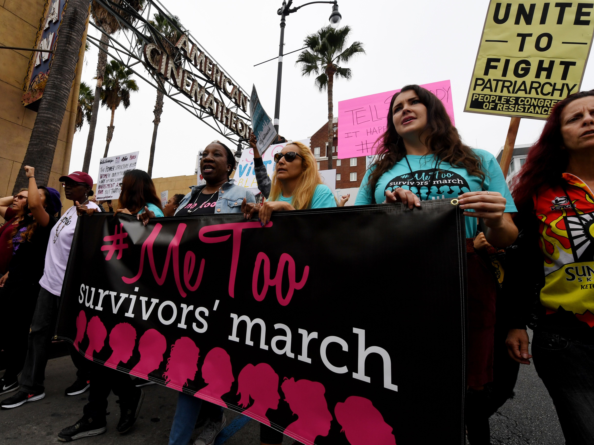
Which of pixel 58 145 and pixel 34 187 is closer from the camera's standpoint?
pixel 34 187

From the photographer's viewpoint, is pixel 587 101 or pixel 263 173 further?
pixel 263 173

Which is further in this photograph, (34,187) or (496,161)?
(34,187)

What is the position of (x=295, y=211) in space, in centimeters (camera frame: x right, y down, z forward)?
(-1, -6, 179)

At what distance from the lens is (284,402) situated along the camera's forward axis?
5.17 feet

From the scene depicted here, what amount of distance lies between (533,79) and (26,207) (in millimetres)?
4864

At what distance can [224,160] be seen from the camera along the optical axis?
2.82 metres

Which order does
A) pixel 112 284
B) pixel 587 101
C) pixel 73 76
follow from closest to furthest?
pixel 587 101 → pixel 112 284 → pixel 73 76

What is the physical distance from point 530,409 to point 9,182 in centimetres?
864

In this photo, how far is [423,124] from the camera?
1.75 meters

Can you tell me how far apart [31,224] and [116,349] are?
181cm

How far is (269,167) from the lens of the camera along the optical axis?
7.48 meters

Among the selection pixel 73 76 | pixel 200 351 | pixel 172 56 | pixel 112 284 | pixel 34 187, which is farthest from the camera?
pixel 172 56

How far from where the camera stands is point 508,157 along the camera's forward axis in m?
2.76

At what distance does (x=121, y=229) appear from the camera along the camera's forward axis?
8.26 ft

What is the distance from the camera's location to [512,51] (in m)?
2.82

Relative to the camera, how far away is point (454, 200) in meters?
1.32

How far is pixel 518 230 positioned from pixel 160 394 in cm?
330

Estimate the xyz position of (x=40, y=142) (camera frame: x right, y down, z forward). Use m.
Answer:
(-3.90, -1.22, 4.86)

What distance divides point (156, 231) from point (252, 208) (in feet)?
2.88

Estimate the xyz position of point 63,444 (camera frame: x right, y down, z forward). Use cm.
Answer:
(-161, 152, 220)

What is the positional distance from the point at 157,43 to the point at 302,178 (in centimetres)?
815

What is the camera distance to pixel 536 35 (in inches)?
108
